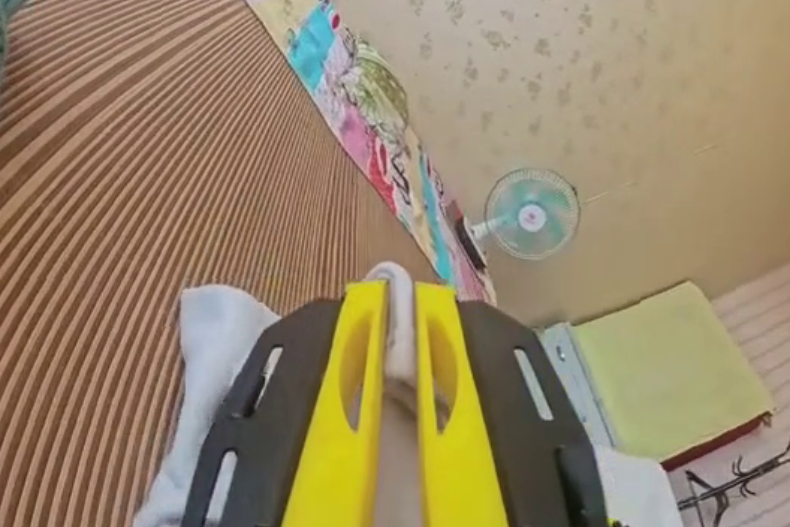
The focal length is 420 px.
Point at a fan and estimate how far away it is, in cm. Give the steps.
Location: (533, 211)
Edge pixels: (506, 252), (558, 175)
Size in the image = sqrt((558 - 506)^2 + (252 - 175)^2) = 93 px
Actual size ≈ 42.4 cm
Depth = focal length * actual size / size in the image = 420 * 42.4 / 93 = 191.5 cm
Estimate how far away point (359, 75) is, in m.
1.31
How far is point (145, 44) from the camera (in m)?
0.39
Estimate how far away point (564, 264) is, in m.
2.51
